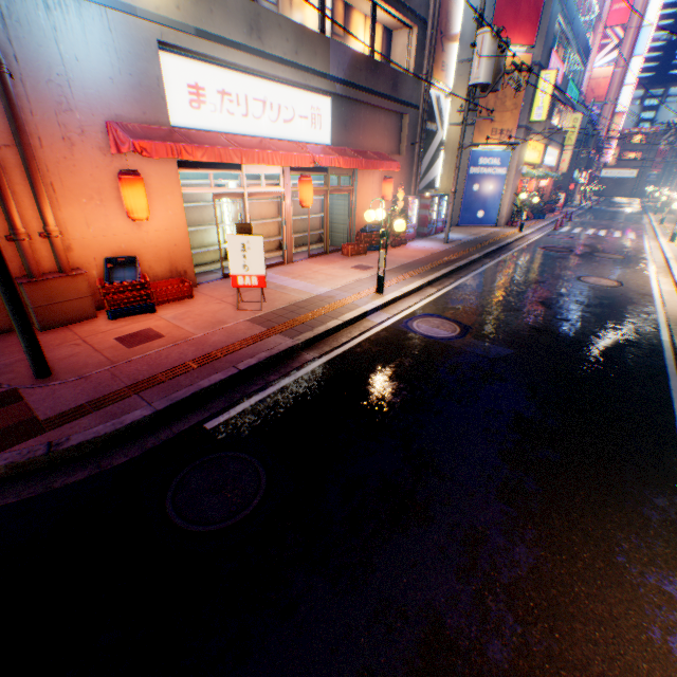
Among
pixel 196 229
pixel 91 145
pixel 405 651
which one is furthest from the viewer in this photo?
pixel 196 229

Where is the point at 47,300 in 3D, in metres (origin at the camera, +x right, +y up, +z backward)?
(-5.67, 0.73, -6.59)

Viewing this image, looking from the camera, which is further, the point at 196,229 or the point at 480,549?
the point at 196,229

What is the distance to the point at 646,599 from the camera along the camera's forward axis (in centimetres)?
283

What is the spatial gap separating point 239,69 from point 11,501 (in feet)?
34.0

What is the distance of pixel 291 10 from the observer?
10.4 meters

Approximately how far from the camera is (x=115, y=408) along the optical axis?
458cm

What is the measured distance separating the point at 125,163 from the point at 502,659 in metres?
9.72

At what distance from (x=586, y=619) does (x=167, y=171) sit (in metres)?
10.1

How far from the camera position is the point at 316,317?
765cm

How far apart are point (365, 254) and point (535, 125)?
58.7 ft

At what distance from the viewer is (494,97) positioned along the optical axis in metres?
19.2

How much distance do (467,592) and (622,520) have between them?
196 cm

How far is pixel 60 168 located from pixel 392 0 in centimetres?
1295

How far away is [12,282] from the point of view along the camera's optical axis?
4.61 metres

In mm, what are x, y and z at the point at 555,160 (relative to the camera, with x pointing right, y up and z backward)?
(20028, 16422, -31188)

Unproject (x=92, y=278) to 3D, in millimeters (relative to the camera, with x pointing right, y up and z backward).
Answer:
(-5407, 1314, -7441)

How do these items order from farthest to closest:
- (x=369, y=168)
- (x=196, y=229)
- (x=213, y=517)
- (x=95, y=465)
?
1. (x=369, y=168)
2. (x=196, y=229)
3. (x=95, y=465)
4. (x=213, y=517)

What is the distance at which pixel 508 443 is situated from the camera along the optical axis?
175 inches

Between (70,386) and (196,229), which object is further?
(196,229)

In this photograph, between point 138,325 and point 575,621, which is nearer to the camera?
point 575,621

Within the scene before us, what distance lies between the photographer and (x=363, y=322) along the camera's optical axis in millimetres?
7988

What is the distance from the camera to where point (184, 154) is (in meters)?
7.30
